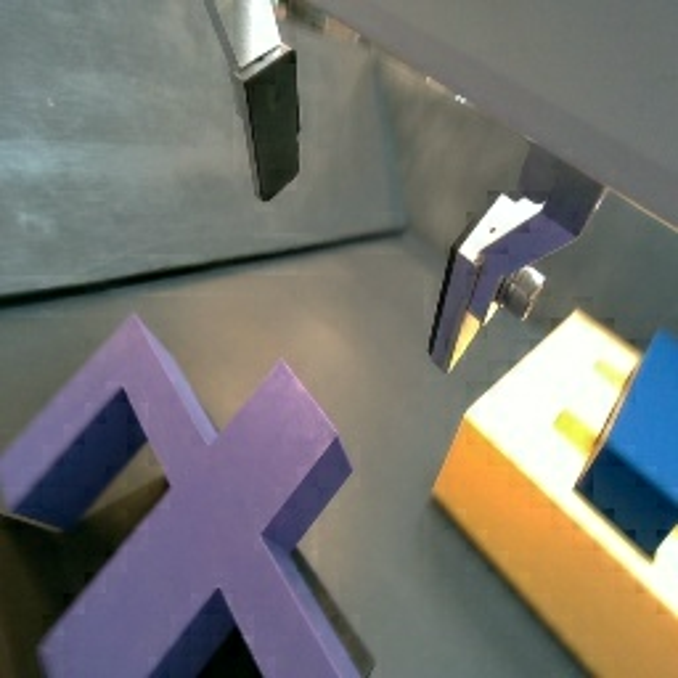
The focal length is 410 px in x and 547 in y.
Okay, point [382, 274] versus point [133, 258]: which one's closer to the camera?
point [133, 258]
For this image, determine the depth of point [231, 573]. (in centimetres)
12.0
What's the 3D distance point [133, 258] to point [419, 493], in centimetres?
24.4
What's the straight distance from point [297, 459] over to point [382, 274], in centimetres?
35.7
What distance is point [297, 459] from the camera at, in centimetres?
12.8
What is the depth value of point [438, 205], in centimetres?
54.8
